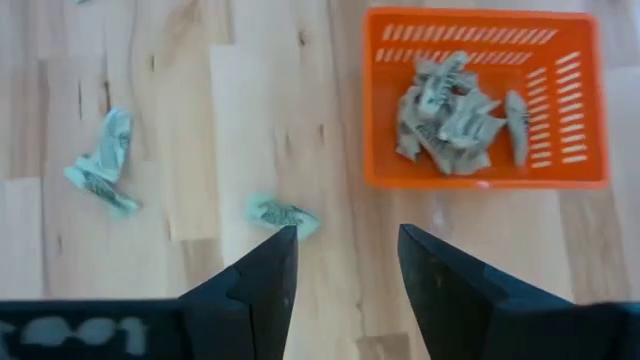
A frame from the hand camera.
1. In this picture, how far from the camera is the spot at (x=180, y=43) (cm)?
Roughly 25.2cm.
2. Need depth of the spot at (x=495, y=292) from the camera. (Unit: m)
Roughly 0.062m.
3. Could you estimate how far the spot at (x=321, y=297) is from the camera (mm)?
Roughly 239mm.
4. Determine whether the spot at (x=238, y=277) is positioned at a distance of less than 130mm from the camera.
Yep.
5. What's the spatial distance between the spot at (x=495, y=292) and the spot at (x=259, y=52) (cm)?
Roughly 24.4cm.
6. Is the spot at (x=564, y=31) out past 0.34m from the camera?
Nope.
